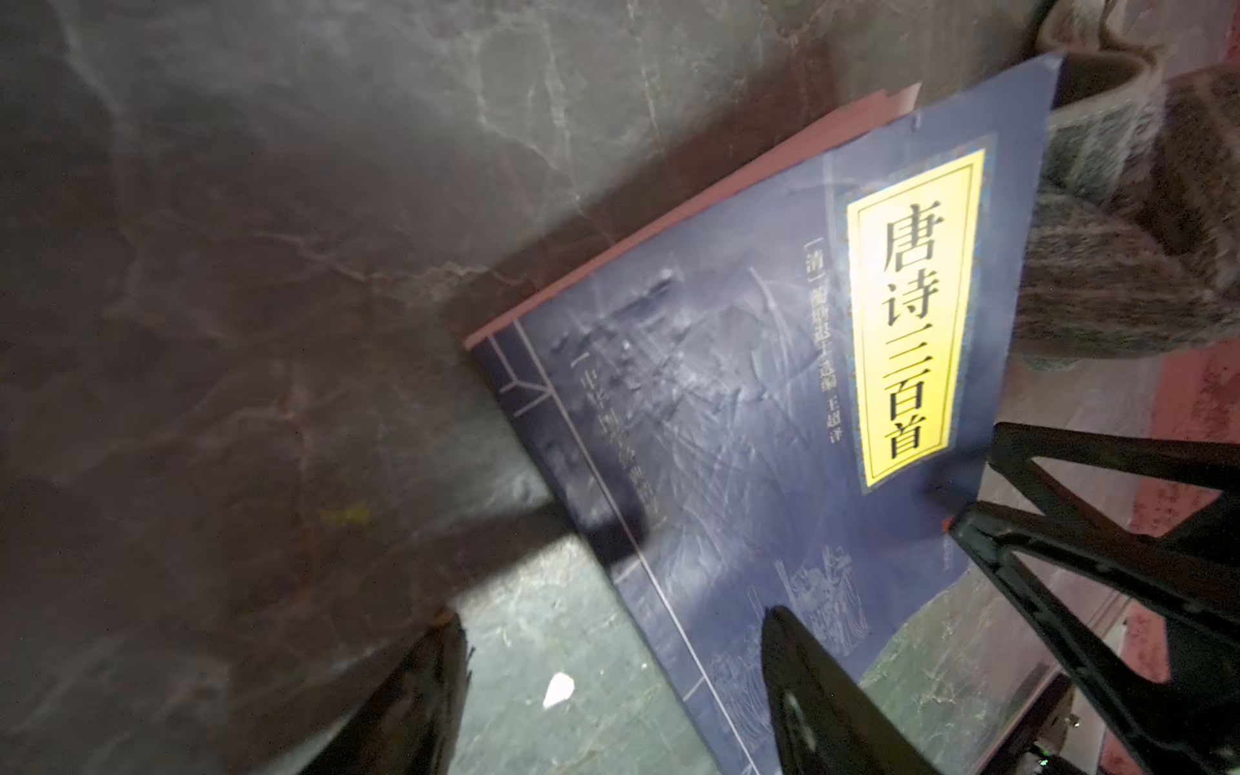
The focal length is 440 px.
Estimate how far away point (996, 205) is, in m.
0.105
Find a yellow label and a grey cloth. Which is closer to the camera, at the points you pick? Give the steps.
Yellow label: pixel (910, 224), depth ≈ 10.4 cm
Grey cloth: pixel (1130, 286), depth ≈ 17.0 cm
Compare the depths: 10.4 < 17.0
Closer to the camera: yellow label
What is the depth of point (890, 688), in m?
0.218
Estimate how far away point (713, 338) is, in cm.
10.4
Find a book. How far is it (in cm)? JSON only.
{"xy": [746, 385], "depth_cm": 11.3}
